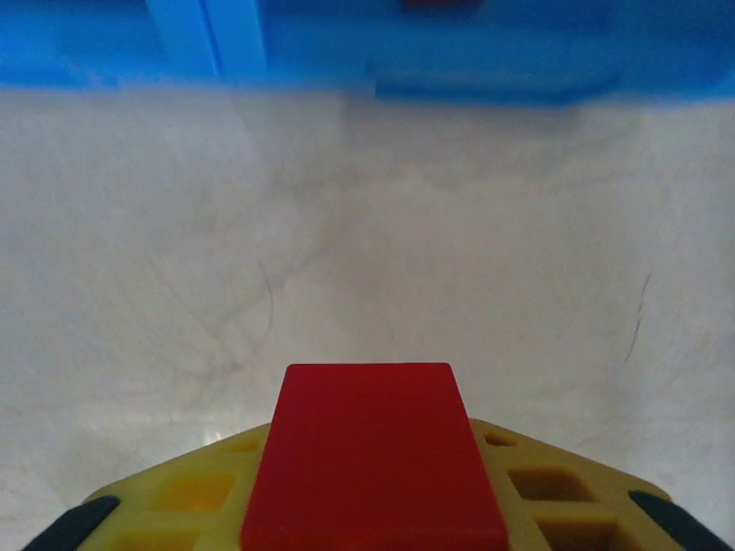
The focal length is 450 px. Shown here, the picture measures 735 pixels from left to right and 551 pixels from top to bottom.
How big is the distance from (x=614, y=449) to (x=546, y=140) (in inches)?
6.17

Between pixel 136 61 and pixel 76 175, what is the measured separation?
0.262 feet

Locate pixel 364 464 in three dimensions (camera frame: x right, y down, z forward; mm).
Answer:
(0, 27, 66)

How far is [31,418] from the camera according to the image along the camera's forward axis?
0.647 ft

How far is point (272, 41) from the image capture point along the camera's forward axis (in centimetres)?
12.0

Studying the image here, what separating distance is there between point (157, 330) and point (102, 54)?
0.112m

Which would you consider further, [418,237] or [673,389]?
[673,389]

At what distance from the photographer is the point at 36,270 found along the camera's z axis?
0.183 meters

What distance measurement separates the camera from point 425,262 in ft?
0.640

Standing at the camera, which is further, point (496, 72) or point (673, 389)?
point (673, 389)

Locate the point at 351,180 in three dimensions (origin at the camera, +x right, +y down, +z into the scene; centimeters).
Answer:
(-0.4, -4.0, 18.5)

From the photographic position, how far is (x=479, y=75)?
12.9cm

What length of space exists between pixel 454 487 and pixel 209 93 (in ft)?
0.545

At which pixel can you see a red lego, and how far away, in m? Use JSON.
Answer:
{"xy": [373, 471], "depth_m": 0.065}

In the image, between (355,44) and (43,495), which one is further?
(43,495)

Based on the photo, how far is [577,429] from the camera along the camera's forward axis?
0.220m

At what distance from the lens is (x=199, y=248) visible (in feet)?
0.612

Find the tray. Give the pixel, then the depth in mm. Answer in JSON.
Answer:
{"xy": [482, 63], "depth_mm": 127}

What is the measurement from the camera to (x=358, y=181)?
18.5 centimetres
